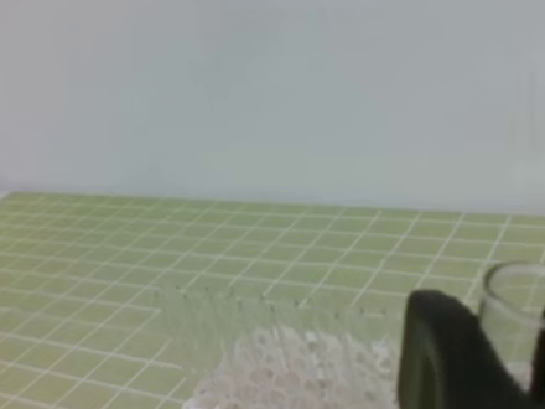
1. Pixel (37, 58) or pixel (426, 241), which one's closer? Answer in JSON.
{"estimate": "pixel (426, 241)"}
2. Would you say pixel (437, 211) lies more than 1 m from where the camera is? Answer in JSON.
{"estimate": false}
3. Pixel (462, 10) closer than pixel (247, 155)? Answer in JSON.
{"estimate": true}
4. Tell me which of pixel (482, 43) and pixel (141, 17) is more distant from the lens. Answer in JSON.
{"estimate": "pixel (141, 17)"}
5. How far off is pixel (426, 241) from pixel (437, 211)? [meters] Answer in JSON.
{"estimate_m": 0.076}
